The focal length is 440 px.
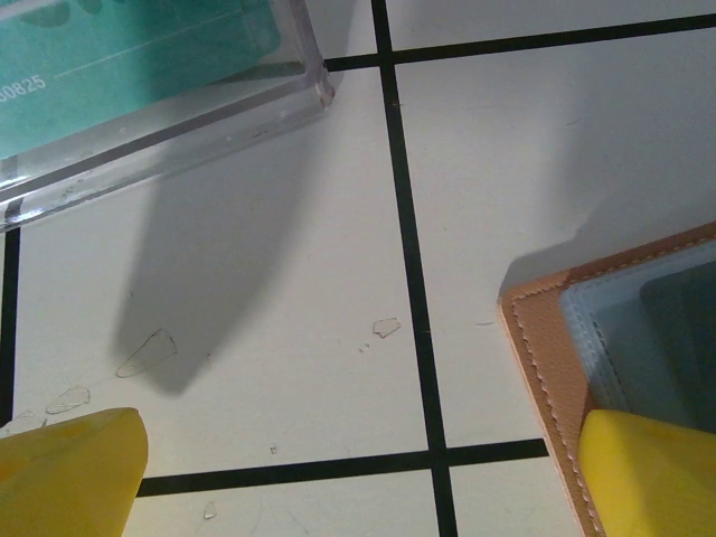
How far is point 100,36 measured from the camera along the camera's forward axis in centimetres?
9.1

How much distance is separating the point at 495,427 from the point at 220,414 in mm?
62

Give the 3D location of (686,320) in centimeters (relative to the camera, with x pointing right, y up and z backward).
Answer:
(7.4, -1.1, -9.8)

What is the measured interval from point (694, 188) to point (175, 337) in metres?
0.130

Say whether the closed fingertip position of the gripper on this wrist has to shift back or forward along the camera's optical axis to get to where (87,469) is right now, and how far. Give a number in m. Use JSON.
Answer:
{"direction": "back", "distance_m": 0.018}

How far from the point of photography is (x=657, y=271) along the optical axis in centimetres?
10.2

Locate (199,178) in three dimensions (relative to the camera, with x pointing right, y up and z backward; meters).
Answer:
(-0.040, 0.024, -0.112)

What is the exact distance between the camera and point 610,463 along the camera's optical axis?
0.084 m

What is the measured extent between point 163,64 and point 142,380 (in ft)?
0.241

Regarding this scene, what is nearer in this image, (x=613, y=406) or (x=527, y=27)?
(x=613, y=406)

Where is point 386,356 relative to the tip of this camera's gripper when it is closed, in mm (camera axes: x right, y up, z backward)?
(6, 15, -9)

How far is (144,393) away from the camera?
103 mm

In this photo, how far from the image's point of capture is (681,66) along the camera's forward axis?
113 millimetres

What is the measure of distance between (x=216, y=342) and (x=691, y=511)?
93 mm

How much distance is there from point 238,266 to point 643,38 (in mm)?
120

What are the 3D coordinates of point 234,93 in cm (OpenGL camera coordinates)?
(-3.2, 4.6, -11.4)

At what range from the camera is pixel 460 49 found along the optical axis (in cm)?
11.6

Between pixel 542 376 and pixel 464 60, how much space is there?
82 millimetres

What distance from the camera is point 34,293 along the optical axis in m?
0.108

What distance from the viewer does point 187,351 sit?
104 millimetres

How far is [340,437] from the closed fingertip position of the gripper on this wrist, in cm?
0.8

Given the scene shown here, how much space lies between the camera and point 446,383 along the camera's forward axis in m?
0.101

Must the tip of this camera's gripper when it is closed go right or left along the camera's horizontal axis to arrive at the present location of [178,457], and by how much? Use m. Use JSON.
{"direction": "left", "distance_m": 0.042}
